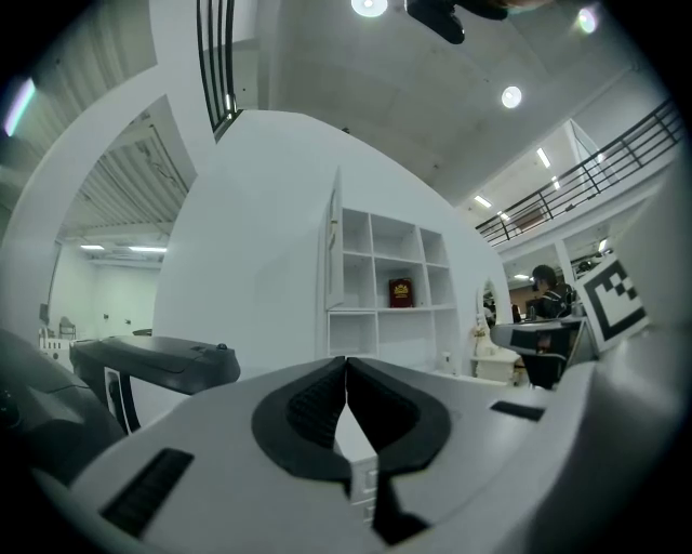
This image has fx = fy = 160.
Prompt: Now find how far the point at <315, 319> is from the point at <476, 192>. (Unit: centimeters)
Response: 751.5 cm

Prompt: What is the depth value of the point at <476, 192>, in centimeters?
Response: 494.2 cm

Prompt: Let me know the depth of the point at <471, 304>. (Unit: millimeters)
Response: 1534 mm

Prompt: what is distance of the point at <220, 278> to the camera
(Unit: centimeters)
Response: 90.6 cm

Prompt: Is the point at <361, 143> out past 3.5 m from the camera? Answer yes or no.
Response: no

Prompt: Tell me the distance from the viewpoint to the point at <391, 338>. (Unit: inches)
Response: 44.6 in

